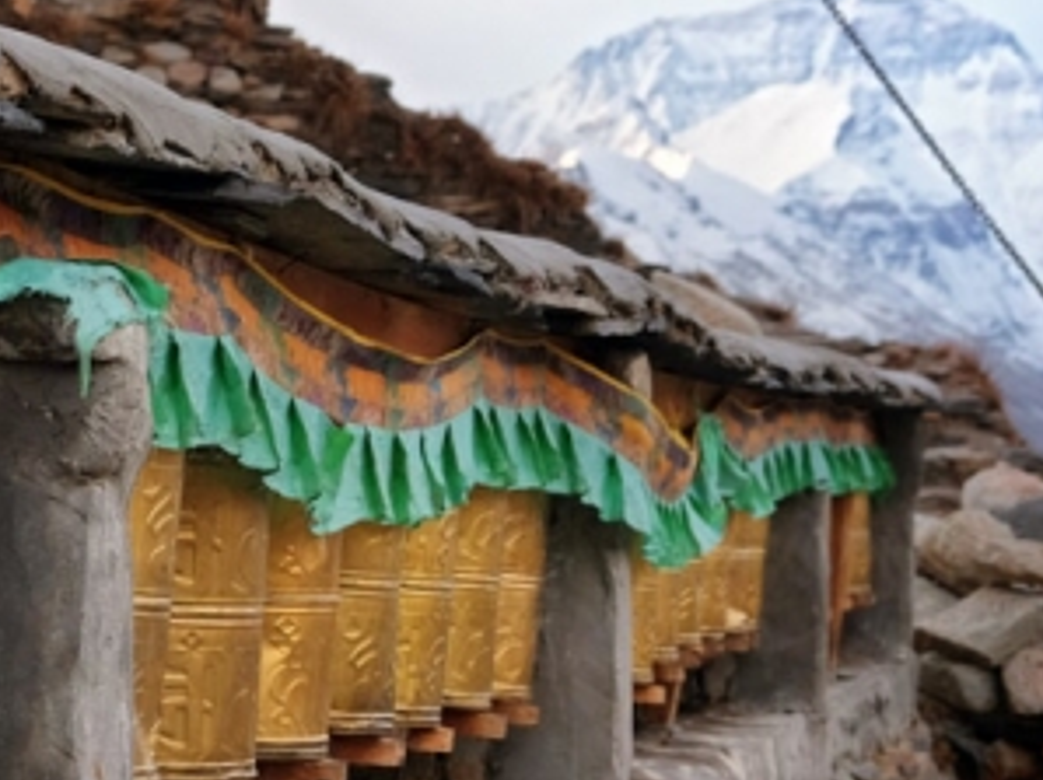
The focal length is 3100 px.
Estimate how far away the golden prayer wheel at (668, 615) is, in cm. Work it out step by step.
Edges: (671, 569), (661, 663)
True size ~ 29.2 cm
Size in the image = sqrt((671 - 661)**2 + (663 - 569)**2) = 95 px
Distance from the camera = focal length * true size / size in the image = 3100 * 29.2 / 95 = 952.8 cm
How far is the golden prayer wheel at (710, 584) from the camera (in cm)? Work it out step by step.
Edges: (727, 530), (719, 651)
True size ~ 40.9 cm
Size in the image = sqrt((727 - 719)**2 + (651 - 530)**2) = 121 px
Distance from the camera = focal length * true size / size in the image = 3100 * 40.9 / 121 = 1047.9 cm
